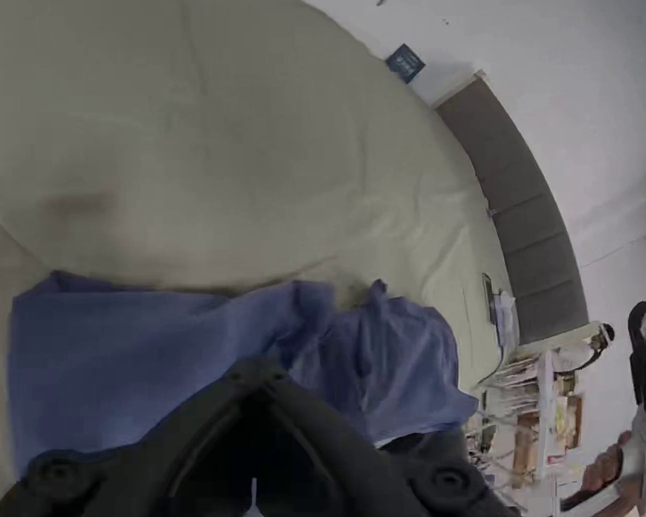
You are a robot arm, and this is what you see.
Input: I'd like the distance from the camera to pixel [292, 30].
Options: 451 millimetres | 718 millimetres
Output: 451 millimetres
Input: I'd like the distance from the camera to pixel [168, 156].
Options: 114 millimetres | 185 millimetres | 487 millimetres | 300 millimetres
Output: 185 millimetres
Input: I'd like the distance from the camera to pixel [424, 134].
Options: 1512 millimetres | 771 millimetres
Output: 771 millimetres
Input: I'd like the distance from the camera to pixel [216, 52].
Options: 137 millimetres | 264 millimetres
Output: 264 millimetres
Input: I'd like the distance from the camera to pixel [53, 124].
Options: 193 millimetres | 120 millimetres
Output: 120 millimetres
